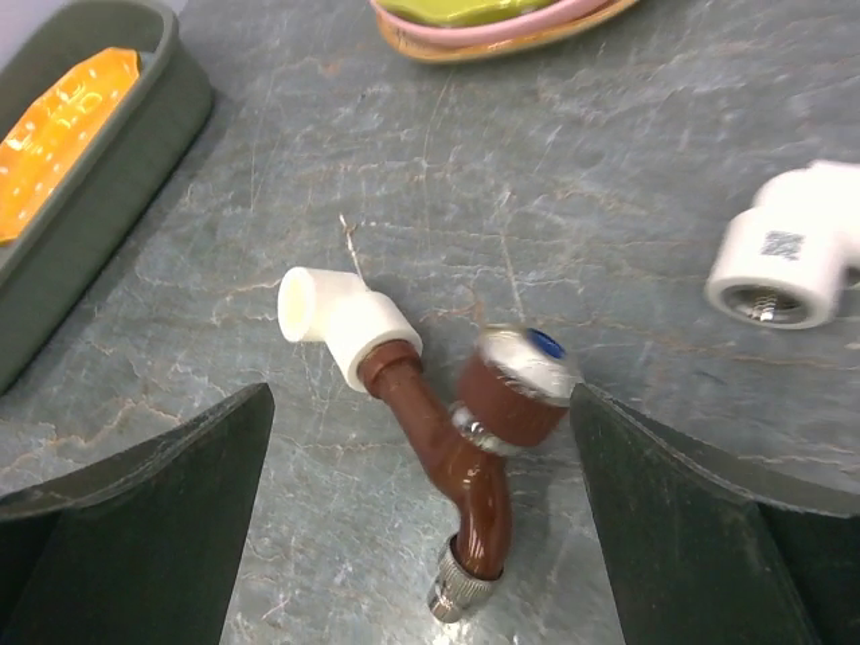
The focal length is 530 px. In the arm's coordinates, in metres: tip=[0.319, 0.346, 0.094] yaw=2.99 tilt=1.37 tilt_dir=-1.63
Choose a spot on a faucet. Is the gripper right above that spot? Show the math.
Faucet: at (515, 383)
Spot straight below the gripper: (466, 431)
Offset right in the picture ≈ 0.021 m
Offset up in the picture ≈ 0.010 m
Picture right, in the arm's axes = (cos(yaw), sin(yaw)) = (cos(2.99), sin(2.99)) = (-0.989, 0.151)
Picture up, in the arm's axes = (-sin(yaw), cos(yaw)) = (-0.151, -0.989)
Move = offset right × picture right + offset up × picture up = 0.021 × (-0.989, 0.151) + 0.010 × (-0.151, -0.989) = (-0.022, -0.007) m
Target = tip + move = (0.319, 0.346) + (-0.022, -0.007) = (0.297, 0.339) m
Distance to move = √((-0.022)² + (-0.007)²) = 0.023 m
Lined up (within 0.02 m)? 0.023 ≥ 0.02, so no
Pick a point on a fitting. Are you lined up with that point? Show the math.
Fitting: at (789, 251)
Spot straight below the gripper: (466, 431)
Offset right in the picture ≈ 0.109 m
Offset up in the picture ≈ 0.045 m
Picture right, in the arm's axes = (cos(yaw), sin(yaw)) = (cos(2.99), sin(2.99)) = (-0.989, 0.151)
Picture up, in the arm's axes = (-sin(yaw), cos(yaw)) = (-0.151, -0.989)
Move = offset right × picture right + offset up × picture up = 0.109 × (-0.989, 0.151) + 0.045 × (-0.151, -0.989) = (-0.115, -0.028) m
Target = tip + move = (0.319, 0.346) + (-0.115, -0.028) = (0.204, 0.318) m
Distance to move = √((-0.115)² + (-0.028)²) = 0.118 m
Lined up (within 0.02 m)? 0.118 ≥ 0.02, so no
